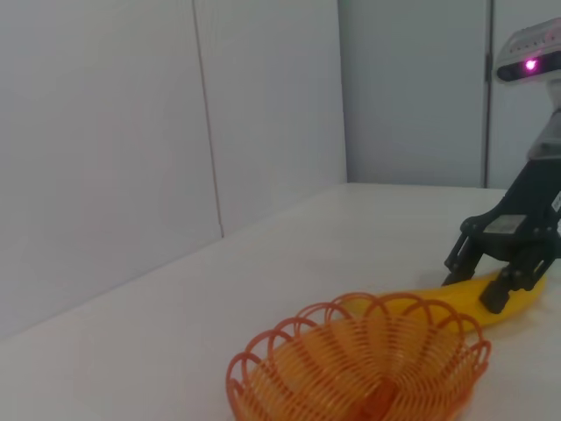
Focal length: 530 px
### In this image, is the banana seen at (524,297) over 9.2 inches away from the camera?
(A) No
(B) Yes
(B) Yes

### In this image, is the spot at pixel (422,220) over 20 inches away from the camera?
(A) Yes
(B) No
(A) Yes

### In this image, is the spot at pixel (273,162) over 60 inches away from the camera?
(A) Yes
(B) No
(B) No

### In this image, is the spot at pixel (166,333) over 40 inches away from the camera?
(A) No
(B) Yes
(A) No

